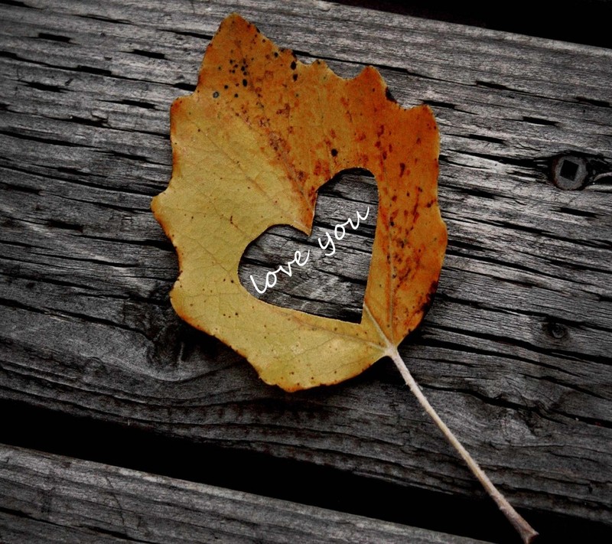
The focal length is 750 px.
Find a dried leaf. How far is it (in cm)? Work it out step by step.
Pixel: (278, 183)
Edge pixels: (241, 17), (345, 379)
Size in the image = √((345 − 241)² + (379 − 17)²) = 377 px
Physical size ≈ 8.4 cm
Depth = focal length × physical size / size in the image = 750 × 8.4 / 377 = 16.7 cm
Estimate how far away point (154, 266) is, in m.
0.183
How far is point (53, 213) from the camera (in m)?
0.188
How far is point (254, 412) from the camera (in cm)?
17.6
